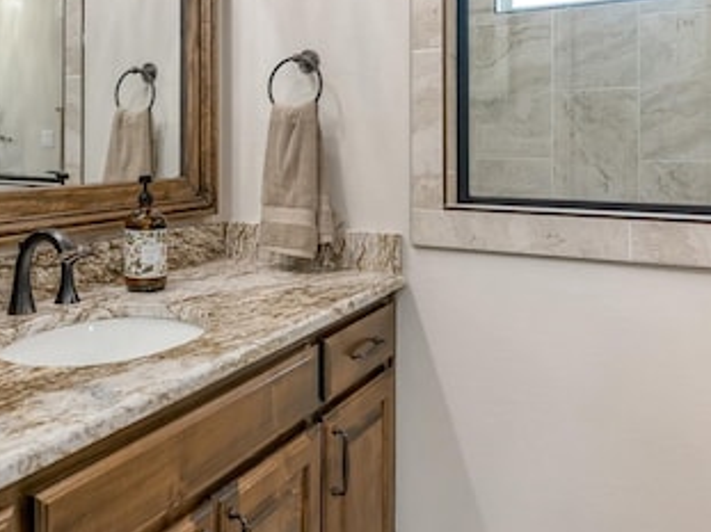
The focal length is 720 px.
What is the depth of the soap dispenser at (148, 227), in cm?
168.6
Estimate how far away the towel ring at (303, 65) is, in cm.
200.0
